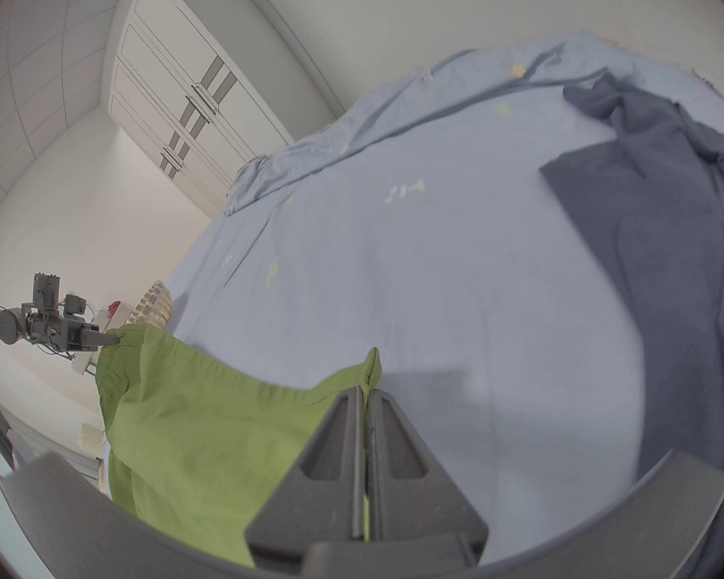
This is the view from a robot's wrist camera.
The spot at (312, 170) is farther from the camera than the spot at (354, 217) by 24.4 centimetres.
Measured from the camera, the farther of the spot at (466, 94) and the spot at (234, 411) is the spot at (466, 94).
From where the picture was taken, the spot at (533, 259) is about 12.6 centimetres away.
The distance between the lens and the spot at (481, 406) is 10.0 centimetres.
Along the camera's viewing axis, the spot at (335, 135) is 47.8 centimetres out.
